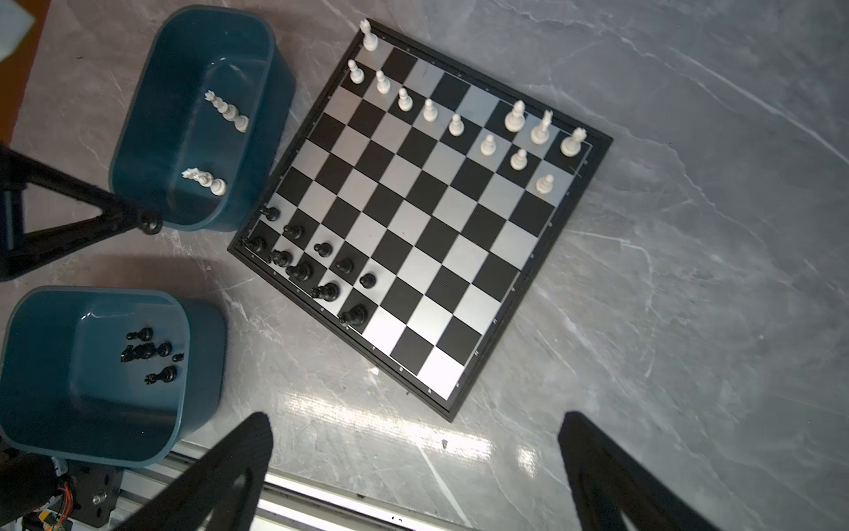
Query: If the glossy black chessman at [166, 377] were pushed straight toward the white pawn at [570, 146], which way would it move from the camera's view, left or right?
Result: right
Query: To crop this photo so the glossy black chessman is cut out but the white pawn stays in, which side should be trimmed: left or right?
Result: left
